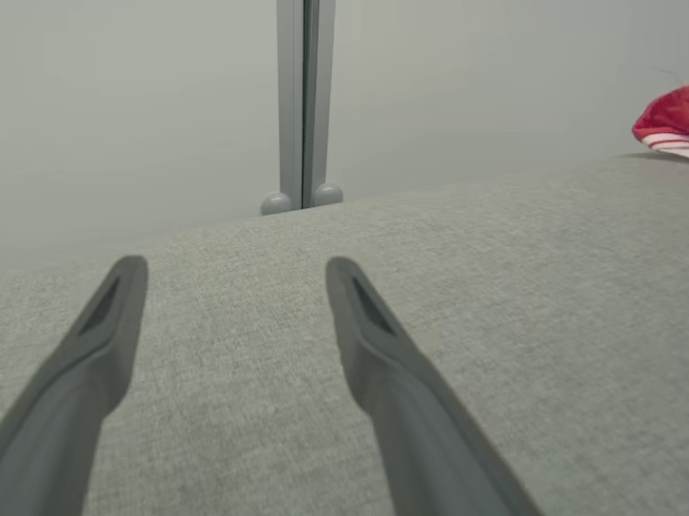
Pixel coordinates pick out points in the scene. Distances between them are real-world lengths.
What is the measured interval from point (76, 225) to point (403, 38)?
432 millimetres

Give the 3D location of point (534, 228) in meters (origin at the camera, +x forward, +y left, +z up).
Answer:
(0.249, -0.091, 0.015)

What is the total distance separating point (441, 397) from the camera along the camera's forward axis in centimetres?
7.5

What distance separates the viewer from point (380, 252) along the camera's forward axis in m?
0.23

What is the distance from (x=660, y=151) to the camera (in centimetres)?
38.0

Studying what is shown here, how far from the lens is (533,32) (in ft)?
2.05

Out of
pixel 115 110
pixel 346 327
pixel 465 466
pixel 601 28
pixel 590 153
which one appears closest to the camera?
pixel 465 466

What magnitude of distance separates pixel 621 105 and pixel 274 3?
0.56 meters

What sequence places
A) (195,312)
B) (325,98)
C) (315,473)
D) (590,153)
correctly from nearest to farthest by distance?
1. (315,473)
2. (195,312)
3. (325,98)
4. (590,153)

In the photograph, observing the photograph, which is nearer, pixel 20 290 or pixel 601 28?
pixel 20 290

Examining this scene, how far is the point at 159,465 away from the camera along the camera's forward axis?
0.12 metres

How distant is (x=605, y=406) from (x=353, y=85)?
0.47 metres

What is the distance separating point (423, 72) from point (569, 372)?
1.630ft

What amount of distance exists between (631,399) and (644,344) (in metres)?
0.03

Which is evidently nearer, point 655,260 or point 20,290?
point 20,290

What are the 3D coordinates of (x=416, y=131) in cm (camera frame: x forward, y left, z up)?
(62.3, -8.9, 16.4)

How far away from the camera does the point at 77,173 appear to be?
45.2 centimetres

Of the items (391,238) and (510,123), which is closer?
(391,238)

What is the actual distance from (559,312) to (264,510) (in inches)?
5.04

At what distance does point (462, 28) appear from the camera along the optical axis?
0.58m

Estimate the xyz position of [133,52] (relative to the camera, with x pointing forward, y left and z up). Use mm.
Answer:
(422, 206, 204)

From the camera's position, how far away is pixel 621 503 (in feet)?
0.41

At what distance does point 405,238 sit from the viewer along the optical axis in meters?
0.24
